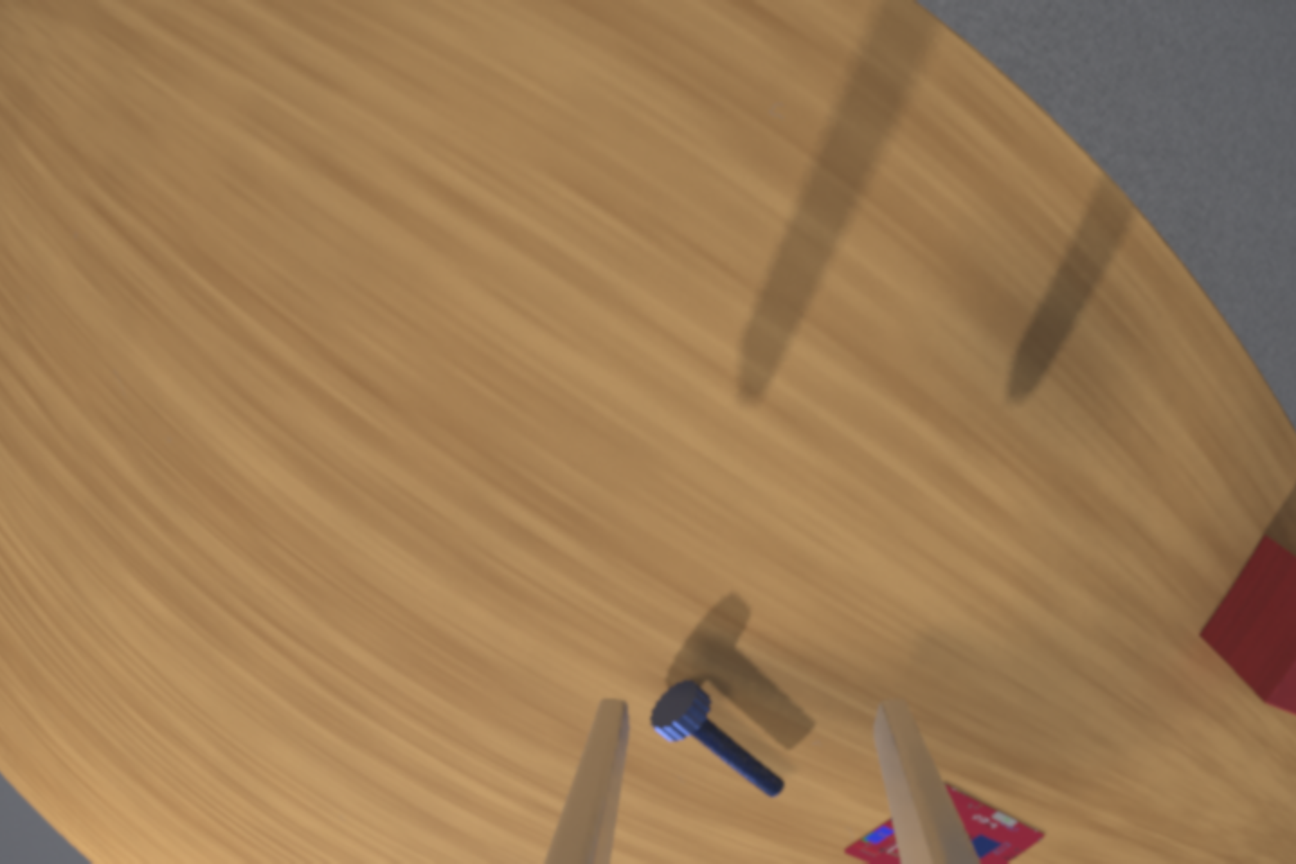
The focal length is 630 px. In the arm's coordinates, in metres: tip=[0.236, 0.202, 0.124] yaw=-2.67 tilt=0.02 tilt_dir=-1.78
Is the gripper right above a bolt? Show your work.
Bolt: pixel (688, 719)
Going straight down, the gripper lands at: (746, 628)
Gap right in the picture ≈ -0.017 m
Gap up in the picture ≈ -0.020 m
Picture right, in the arm's axes = (cos(yaw), sin(yaw)) = (cos(-2.67), sin(-2.67)) = (-0.891, -0.454)
Picture up, in the arm's axes = (-sin(yaw), cos(yaw)) = (0.454, -0.891)
Move = gap right × picture right + gap up × picture up = -0.017 × (-0.891, -0.454) + (-0.020) × (0.454, -0.891) = (0.006, 0.026) m
New position = tip + move = (0.236, 0.202) + (0.006, 0.026) = (0.242, 0.228) m
Length of the move = √(0.006² + 0.026²) = 0.027 m
Lined up (within 0.02 m)? 0.027 ≥ 0.02, so no
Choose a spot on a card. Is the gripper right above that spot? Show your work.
Card: pixel (981, 825)
Going straight down, the gripper lands at: (746, 628)
Gap right in the picture ≈ 0.105 m
Gap up in the picture ≈ -0.111 m
Picture right, in the arm's axes = (cos(yaw), sin(yaw)) = (cos(-2.67), sin(-2.67)) = (-0.891, -0.454)
Picture up, in the arm's axes = (-sin(yaw), cos(yaw)) = (0.454, -0.891)
Move = gap right × picture right + gap up × picture up = 0.105 × (-0.891, -0.454) + (-0.111) × (0.454, -0.891) = (-0.144, 0.051) m
New position = tip + move = (0.236, 0.202) + (-0.144, 0.051) = (0.092, 0.253) m
Length of the move = √((-0.144)² + 0.051²) = 0.153 m
Lined up (within 0.02 m)? 0.153 ≥ 0.02, so no
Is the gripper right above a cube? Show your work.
Cube: pixel (1286, 630)
Going straight down, the gripper lands at: (746, 628)
Gap right in the picture ≈ 0.188 m
Gap up in the picture ≈ 0.004 m
Picture right, in the arm's axes = (cos(yaw), sin(yaw)) = (cos(-2.67), sin(-2.67)) = (-0.891, -0.454)
Picture up, in the arm's axes = (-sin(yaw), cos(yaw)) = (0.454, -0.891)
Move = gap right × picture right + gap up × picture up = 0.188 × (-0.891, -0.454) + 0.004 × (0.454, -0.891) = (-0.166, -0.089) m
New position = tip + move = (0.236, 0.202) + (-0.166, -0.089) = (0.070, 0.113) m
Length of the move = √((-0.166)² + (-0.089)²) = 0.188 m
Lined up (within 0.02 m)? 0.188 ≥ 0.02, so no
